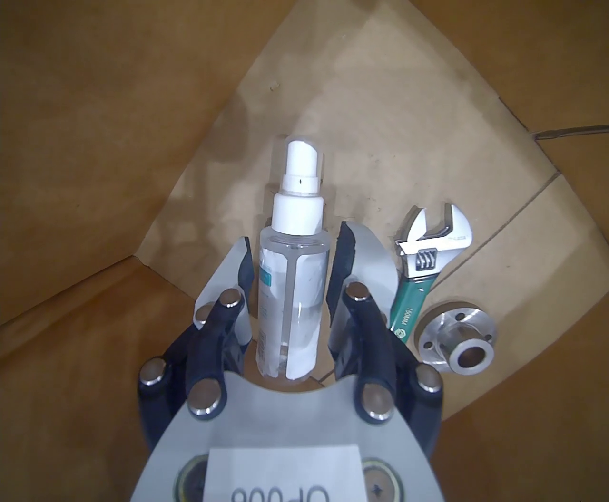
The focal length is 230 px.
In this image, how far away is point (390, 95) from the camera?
120mm

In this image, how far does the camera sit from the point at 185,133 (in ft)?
0.369

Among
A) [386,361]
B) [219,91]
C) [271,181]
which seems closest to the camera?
[386,361]

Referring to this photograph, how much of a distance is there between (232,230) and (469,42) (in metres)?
0.164

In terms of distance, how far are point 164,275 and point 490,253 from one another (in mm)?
222

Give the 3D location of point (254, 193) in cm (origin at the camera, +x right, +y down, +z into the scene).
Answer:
(-2.5, -3.0, 14.1)

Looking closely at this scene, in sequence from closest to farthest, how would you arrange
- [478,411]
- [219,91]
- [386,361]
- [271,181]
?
[386,361], [219,91], [271,181], [478,411]

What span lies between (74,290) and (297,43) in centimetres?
17.3

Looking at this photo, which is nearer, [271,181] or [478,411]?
[271,181]

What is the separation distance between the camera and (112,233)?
0.115m

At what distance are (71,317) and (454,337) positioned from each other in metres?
0.216

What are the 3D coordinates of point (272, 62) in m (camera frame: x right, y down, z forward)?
(-0.012, -0.097, 0.119)

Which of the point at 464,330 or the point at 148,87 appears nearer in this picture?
the point at 148,87

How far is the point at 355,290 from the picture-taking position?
8.8 cm

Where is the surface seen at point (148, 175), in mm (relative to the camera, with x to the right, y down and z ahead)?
(-71, -33, 110)

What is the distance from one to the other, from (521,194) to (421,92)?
88mm

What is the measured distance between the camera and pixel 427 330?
0.154 meters

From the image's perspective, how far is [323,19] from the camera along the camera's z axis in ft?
0.363

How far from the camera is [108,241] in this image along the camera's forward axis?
117 millimetres

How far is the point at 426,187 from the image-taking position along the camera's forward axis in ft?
0.437

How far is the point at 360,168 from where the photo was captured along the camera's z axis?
0.435 ft

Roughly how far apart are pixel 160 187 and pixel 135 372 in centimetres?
9.6

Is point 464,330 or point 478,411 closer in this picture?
point 464,330
